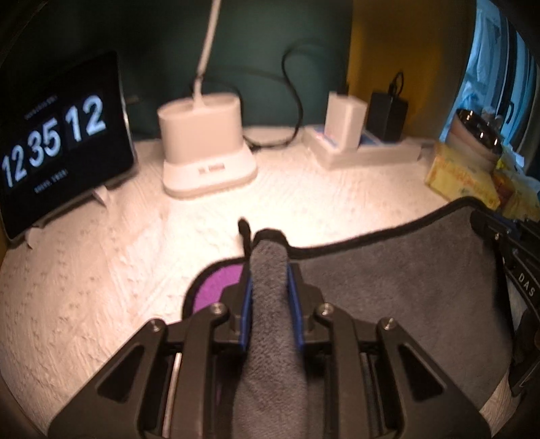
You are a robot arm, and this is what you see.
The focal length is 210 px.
the spot at pixel column 322, row 130 camera distance - 25.1 cm
the spot at pixel column 320, row 186 camera distance - 21.0 cm
the spot at pixel column 208, row 253 camera distance - 15.2 cm
